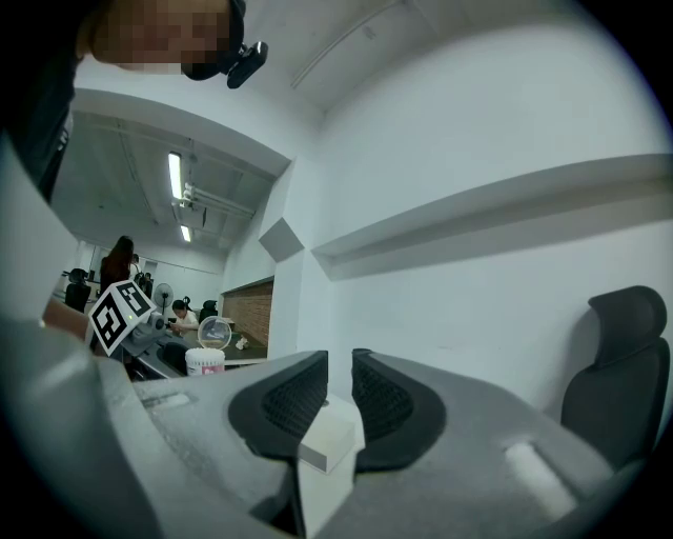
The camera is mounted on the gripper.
Depth of the point at [381, 222] from the viewer? Depth: 56 centimeters.
What distance is the point at [346, 178] from the camera at? I'd estimate 77 centimeters.
Work out how far the point at [331, 270] is from the camera's viewpoint. 94 centimeters or so.
Along the viewing direction, how far away is the point at [456, 271]? 47 centimeters from the camera.
Can you estimate how far the point at [381, 222] is from the point at [346, 178]? About 38 centimeters.
Do you think the point at [448, 204] or the point at [222, 271] is closer to the camera? The point at [448, 204] is closest.
The point at [331, 270] from the point at [448, 204], distance? 68 centimeters
